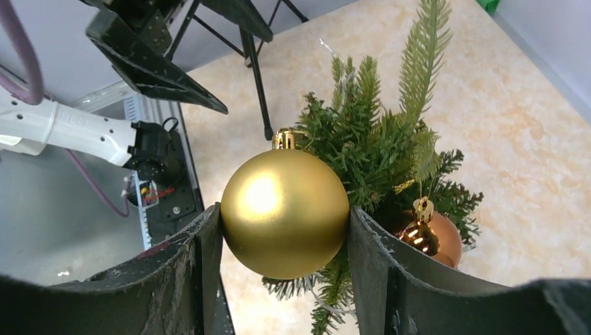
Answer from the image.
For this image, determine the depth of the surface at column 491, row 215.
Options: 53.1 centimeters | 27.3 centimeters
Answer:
53.1 centimeters
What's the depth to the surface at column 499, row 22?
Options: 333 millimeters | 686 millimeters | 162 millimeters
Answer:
686 millimeters
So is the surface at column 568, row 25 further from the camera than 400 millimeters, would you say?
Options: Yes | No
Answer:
Yes
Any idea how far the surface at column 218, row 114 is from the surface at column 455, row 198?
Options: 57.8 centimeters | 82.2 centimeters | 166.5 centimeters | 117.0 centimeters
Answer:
57.8 centimeters
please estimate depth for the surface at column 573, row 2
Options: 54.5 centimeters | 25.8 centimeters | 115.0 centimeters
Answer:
54.5 centimeters
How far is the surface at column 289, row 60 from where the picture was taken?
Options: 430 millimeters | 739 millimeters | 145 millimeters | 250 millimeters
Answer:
739 millimeters
